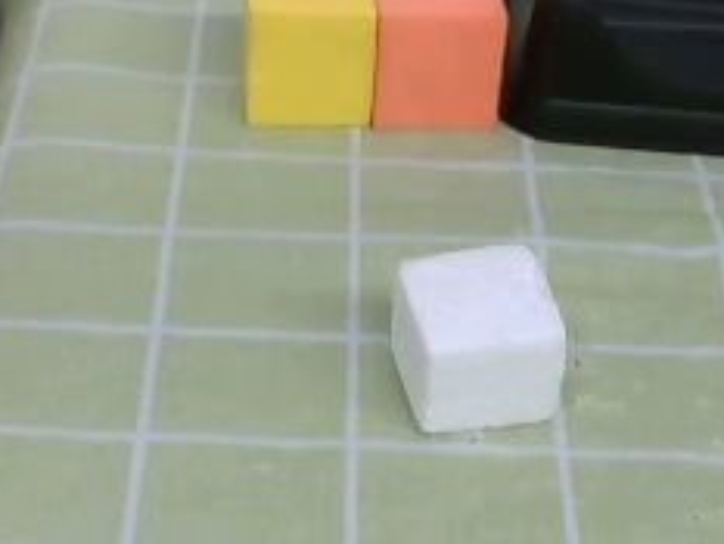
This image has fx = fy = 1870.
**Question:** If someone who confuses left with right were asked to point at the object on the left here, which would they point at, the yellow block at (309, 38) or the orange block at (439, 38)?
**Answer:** the orange block

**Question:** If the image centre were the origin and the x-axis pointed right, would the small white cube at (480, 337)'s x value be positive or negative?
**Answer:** positive

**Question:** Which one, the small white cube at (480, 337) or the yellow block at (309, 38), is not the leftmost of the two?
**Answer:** the small white cube

